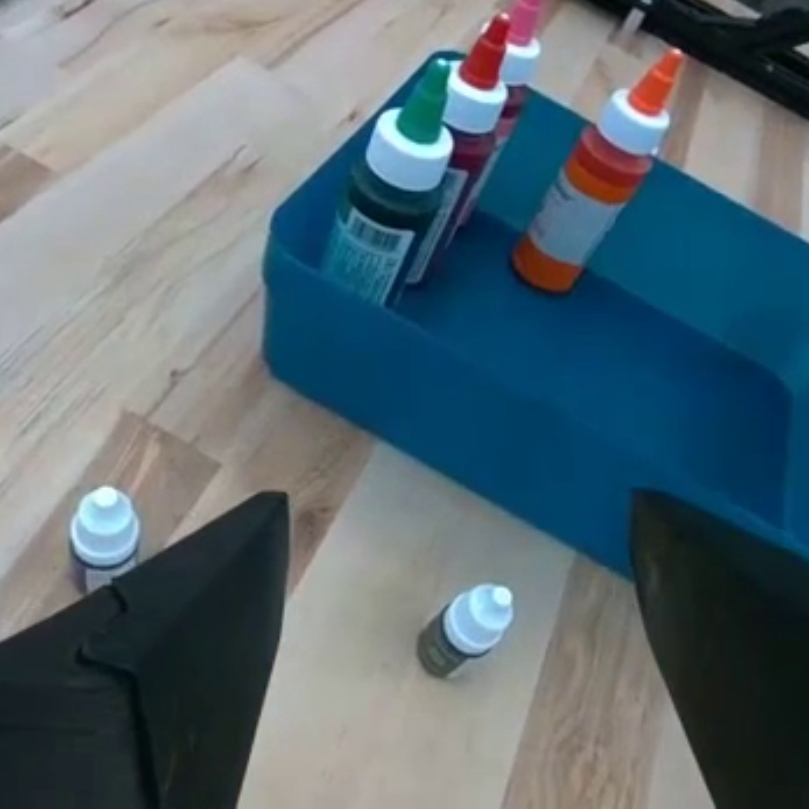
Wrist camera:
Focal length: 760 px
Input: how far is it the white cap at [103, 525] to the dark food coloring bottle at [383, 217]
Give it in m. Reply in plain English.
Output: A string stretched from the white cap at [103, 525] to the dark food coloring bottle at [383, 217] would measure 0.137 meters.
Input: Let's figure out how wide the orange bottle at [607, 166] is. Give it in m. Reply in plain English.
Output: The real-world width of the orange bottle at [607, 166] is close to 0.033 meters.
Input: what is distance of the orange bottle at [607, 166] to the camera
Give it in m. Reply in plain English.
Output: The orange bottle at [607, 166] lies at roughly 0.323 meters from the camera.
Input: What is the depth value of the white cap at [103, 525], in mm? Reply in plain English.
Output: The camera sees the white cap at [103, 525] at a depth of 201 millimeters.
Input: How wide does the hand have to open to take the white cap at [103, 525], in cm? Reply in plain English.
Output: The real-world width of the white cap at [103, 525] is close to 1.7 centimeters.
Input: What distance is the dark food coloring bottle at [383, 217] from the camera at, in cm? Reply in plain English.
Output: Seen from the camera, the dark food coloring bottle at [383, 217] lies at a depth of 26.3 centimeters.
